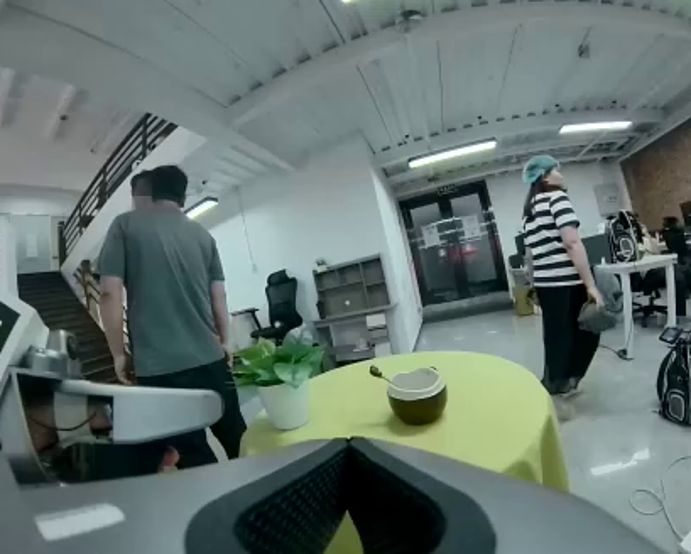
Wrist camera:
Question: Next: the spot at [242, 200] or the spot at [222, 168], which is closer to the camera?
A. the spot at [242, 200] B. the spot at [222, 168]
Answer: B

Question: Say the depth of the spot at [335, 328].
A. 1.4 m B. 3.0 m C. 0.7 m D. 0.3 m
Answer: B

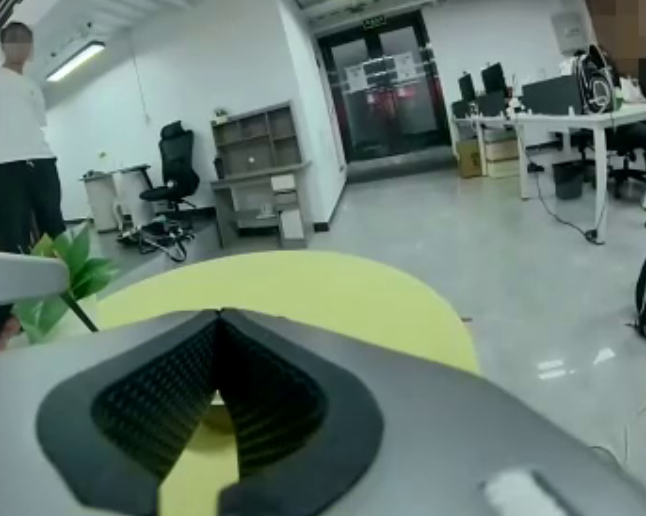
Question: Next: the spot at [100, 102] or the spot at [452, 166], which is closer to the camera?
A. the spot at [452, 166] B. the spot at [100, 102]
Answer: B

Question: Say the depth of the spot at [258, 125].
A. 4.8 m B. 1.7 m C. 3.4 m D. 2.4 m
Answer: D

